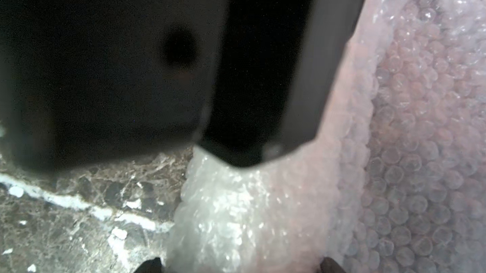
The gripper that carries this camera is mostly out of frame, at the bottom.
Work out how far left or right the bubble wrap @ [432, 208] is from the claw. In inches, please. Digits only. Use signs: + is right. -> 4.3
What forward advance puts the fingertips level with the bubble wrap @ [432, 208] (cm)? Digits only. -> 3.4
